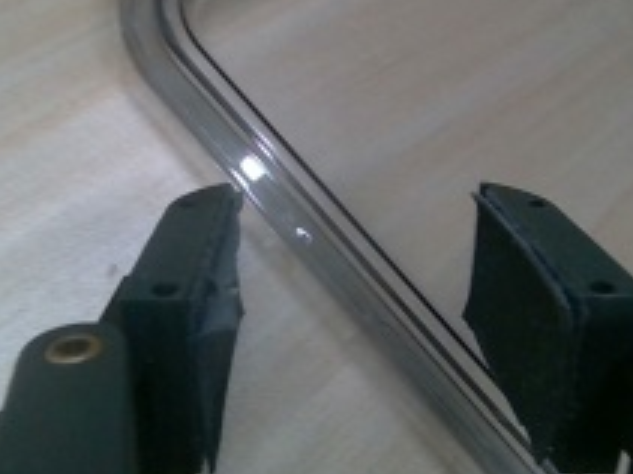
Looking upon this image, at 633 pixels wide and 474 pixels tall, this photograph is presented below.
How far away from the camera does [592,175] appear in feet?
0.520

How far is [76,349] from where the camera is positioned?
0.222ft

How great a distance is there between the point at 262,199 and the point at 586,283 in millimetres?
69

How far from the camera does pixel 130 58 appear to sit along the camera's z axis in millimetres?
130

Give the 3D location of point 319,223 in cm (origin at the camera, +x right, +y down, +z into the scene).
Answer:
(0.1, -0.3, 12.9)

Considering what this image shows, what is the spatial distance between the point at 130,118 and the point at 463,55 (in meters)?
0.084

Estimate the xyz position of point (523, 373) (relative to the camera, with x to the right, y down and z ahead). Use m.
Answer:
(0.026, 0.017, 0.084)

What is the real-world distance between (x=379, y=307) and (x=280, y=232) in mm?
24

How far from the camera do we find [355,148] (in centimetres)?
13.9

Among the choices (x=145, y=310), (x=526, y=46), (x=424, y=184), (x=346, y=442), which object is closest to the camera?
(x=145, y=310)

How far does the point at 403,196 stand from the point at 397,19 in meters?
0.049

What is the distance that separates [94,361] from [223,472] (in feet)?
0.162

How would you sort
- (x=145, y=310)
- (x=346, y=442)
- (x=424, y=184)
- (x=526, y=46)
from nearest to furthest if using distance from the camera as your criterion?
(x=145, y=310) → (x=346, y=442) → (x=424, y=184) → (x=526, y=46)

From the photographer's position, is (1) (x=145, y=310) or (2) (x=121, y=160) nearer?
(1) (x=145, y=310)

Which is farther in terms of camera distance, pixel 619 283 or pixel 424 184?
pixel 424 184

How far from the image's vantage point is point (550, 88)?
0.544ft

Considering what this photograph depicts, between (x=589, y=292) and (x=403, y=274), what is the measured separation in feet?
0.199

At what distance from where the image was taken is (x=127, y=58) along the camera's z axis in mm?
130

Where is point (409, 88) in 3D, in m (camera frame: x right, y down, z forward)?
(0.022, -0.035, 0.150)

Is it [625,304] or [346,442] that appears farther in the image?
[346,442]

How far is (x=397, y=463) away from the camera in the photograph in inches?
4.61

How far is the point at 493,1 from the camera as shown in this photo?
0.563ft

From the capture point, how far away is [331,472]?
113 mm
